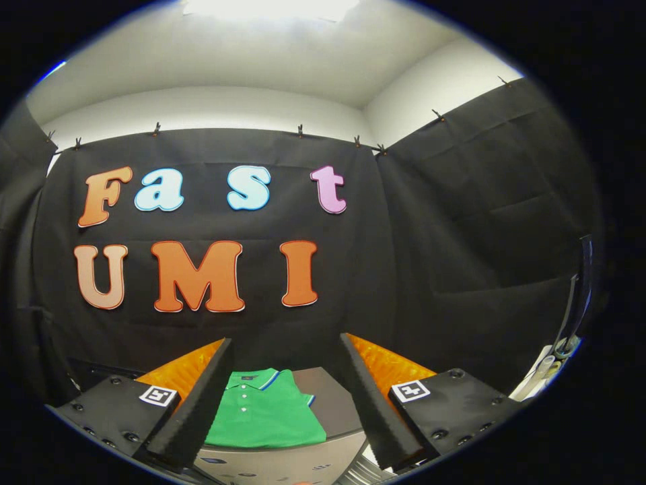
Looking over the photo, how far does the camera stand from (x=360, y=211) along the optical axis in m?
1.296

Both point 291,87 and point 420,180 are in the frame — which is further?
point 291,87

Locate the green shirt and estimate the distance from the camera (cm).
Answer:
(263, 411), 32.7 cm

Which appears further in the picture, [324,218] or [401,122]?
[401,122]

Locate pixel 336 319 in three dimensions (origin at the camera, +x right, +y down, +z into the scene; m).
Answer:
(0.076, 0.436, 1.038)

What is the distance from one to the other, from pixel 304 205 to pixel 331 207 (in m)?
0.161

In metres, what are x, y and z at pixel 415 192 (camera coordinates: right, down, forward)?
(0.561, -0.336, 1.211)

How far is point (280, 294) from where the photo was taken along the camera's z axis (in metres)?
0.931

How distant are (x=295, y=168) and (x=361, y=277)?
789mm

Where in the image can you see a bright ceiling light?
[270,8]

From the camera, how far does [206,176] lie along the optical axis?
95.4 centimetres

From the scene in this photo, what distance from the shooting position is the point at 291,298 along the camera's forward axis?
949mm

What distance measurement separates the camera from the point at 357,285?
1145 mm

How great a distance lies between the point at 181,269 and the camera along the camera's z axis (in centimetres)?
74.3

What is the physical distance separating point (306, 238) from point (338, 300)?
0.390 m

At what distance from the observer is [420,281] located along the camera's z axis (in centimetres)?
112.1

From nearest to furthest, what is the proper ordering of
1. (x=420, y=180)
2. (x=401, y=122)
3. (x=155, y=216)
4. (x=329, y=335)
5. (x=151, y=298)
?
(x=151, y=298) < (x=155, y=216) < (x=329, y=335) < (x=420, y=180) < (x=401, y=122)

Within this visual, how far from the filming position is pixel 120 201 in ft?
2.313

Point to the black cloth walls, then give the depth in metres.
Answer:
(455, 222), 0.972 metres

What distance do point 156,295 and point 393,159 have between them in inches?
64.25
